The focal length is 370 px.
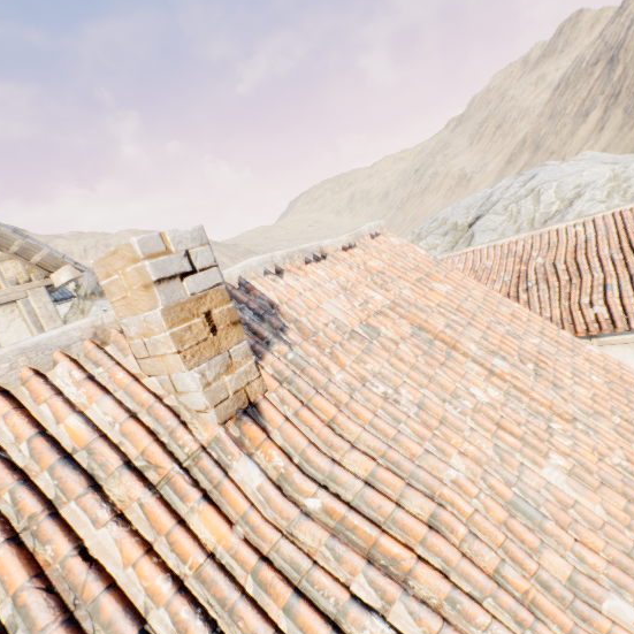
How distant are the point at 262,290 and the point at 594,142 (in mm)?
52525

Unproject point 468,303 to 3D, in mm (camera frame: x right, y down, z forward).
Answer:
(2085, -180, 5068)

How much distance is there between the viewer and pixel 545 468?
2926 millimetres

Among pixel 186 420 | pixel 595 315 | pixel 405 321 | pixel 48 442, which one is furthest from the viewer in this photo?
pixel 595 315

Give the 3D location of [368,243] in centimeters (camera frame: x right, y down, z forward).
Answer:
(78, -109, 559)

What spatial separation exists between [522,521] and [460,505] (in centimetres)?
51

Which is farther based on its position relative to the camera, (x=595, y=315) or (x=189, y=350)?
(x=595, y=315)

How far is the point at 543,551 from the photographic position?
2.28 meters

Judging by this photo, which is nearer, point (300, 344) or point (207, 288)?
point (207, 288)

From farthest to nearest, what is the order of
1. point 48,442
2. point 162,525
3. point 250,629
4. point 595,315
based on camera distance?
point 595,315 > point 48,442 > point 162,525 > point 250,629

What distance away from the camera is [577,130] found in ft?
151

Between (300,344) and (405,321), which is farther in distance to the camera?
(405,321)

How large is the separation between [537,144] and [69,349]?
68.6 m

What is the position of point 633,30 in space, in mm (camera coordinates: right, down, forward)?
(37273, -33628, 45175)

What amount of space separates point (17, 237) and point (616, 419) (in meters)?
9.06

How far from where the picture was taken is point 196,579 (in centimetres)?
162

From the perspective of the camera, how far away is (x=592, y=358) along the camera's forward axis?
496 cm

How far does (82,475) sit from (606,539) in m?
3.50

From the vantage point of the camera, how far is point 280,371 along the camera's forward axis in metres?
2.82

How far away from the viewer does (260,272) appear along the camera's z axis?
3.84m

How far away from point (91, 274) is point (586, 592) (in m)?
49.8

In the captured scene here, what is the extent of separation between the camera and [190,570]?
5.37 feet

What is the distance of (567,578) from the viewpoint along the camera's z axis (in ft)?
7.23
